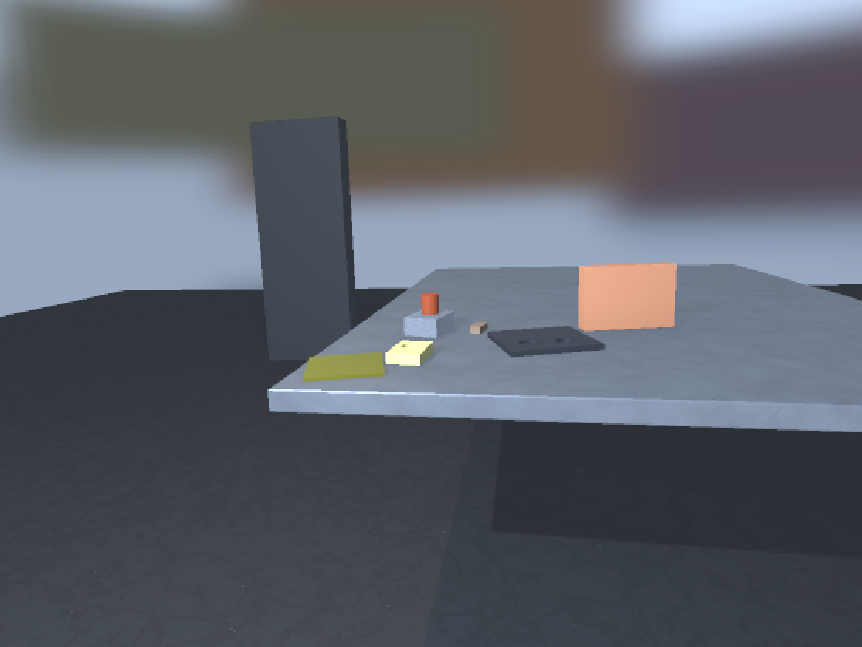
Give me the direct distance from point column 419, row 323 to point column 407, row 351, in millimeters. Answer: 152
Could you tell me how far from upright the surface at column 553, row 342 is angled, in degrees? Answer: 86
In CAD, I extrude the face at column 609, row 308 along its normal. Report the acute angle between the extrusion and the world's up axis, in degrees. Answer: 90
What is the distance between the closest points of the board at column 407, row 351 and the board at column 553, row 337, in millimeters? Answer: 103
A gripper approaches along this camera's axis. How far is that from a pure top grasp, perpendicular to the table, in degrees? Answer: 78
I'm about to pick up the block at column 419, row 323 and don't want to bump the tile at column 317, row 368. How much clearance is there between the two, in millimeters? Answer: 121
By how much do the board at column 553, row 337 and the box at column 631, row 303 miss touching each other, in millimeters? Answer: 22
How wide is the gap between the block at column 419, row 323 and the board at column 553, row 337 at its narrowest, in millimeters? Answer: 79
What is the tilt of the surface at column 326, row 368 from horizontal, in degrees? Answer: 0
